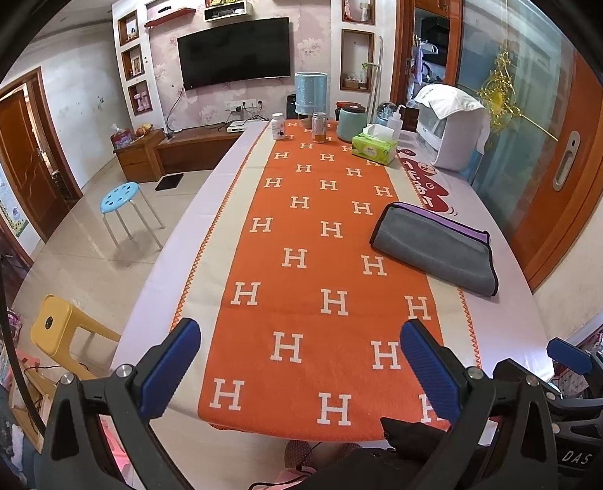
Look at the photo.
Operator: Range to pixel [477, 131]? Measure in inches. Write numbers in words.
Robot: twenty-three inches
Operator: how far between pixel [158, 264] and pixel [477, 131]
Measure in inches. Write numbers in words.
Robot: forty inches
Operator: Please report the distance between the lens and pixel [158, 264]. Measure in inches. Write numbers in words.
Robot: seventeen inches
Operator: i need the depth for pixel [487, 337]
Measure in inches. Write numbers in words.
Robot: twelve inches
Operator: distance from camera to pixel [138, 233]? Measure in inches. Write numbers in words.
Robot: sixty-three inches
